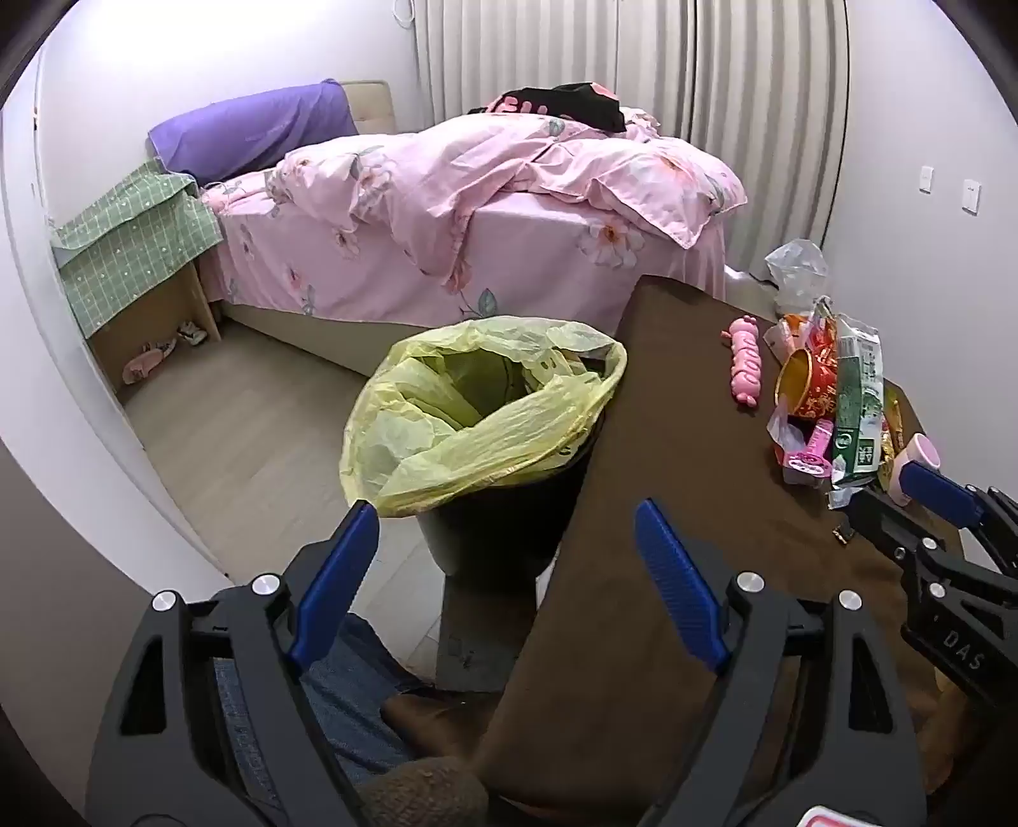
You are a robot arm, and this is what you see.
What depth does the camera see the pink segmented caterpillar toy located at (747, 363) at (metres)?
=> 0.344 m
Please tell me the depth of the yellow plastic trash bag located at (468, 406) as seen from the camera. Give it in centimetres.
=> 44.3 cm
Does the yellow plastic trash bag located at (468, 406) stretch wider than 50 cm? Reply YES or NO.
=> NO
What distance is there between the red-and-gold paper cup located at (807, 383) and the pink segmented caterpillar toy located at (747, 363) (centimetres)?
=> 7.2 cm
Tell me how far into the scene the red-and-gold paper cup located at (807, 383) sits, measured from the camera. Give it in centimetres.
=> 28.6 cm
